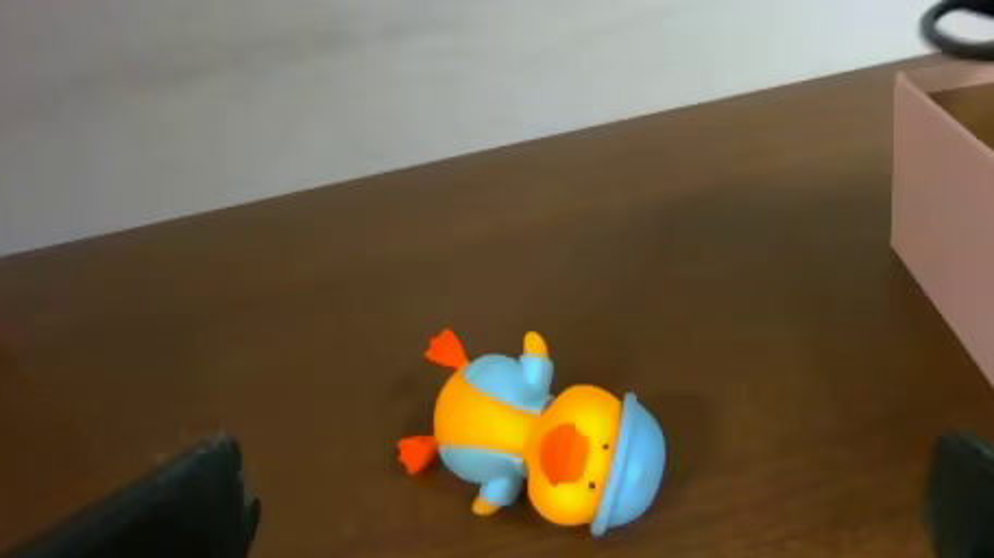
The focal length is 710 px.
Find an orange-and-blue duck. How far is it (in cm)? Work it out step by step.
Position in the image: (572, 445)
Edges: (436, 402), (662, 468)
Apparent size = sqrt((662 - 436)**2 + (468 - 402)**2) = 235 px
True size ~ 9.7 cm
Depth = focal length * true size / apparent size = 710 * 9.7 / 235 = 29.3 cm
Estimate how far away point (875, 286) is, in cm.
37.0
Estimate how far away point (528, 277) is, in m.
0.443
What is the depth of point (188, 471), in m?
0.082
